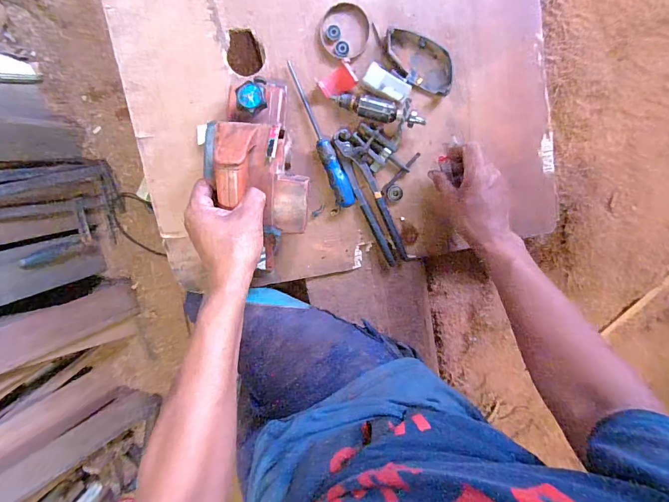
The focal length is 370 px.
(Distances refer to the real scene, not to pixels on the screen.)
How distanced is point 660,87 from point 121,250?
4.994ft

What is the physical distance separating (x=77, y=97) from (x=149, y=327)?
0.842 meters

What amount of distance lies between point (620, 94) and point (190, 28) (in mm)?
693

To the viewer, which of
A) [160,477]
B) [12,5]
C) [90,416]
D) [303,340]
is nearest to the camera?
[160,477]

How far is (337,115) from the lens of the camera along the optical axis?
1.858 feet

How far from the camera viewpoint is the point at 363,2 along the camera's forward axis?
1.785 feet

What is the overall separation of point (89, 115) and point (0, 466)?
1109 millimetres

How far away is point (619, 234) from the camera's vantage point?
0.675 metres

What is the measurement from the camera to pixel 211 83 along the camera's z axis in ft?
1.809

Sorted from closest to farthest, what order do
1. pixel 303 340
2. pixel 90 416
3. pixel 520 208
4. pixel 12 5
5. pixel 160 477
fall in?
pixel 160 477 → pixel 303 340 → pixel 520 208 → pixel 12 5 → pixel 90 416

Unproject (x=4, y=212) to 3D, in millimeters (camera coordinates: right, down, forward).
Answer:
(-992, -114, 1113)

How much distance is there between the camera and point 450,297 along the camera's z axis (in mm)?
705

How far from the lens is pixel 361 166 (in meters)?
0.565

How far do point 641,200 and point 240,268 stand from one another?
72.2cm

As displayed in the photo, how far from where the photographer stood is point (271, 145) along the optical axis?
0.464 metres

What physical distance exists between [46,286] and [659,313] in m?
1.668

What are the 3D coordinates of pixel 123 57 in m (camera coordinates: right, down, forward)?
(-0.301, -0.276, 0.530)

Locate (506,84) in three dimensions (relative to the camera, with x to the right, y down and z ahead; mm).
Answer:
(267, -259, 576)

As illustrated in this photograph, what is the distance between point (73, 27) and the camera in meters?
1.185

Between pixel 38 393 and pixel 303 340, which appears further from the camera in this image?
pixel 38 393

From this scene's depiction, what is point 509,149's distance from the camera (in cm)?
58.9

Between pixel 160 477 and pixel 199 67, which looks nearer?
pixel 160 477

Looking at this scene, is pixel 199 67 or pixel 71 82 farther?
pixel 71 82
